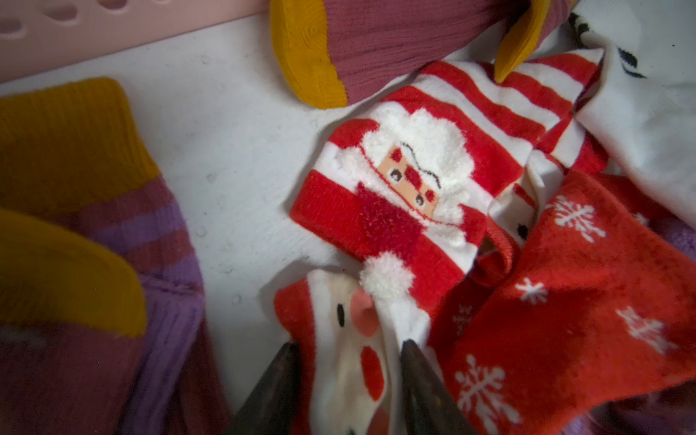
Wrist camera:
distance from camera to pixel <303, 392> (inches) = 3.4
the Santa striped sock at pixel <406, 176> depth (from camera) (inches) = 4.4
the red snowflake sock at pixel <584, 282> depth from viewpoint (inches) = 3.9
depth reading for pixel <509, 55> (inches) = 4.8
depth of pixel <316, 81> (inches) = 4.2
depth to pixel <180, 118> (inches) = 4.0
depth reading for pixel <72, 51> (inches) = 3.4
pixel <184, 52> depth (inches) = 4.1
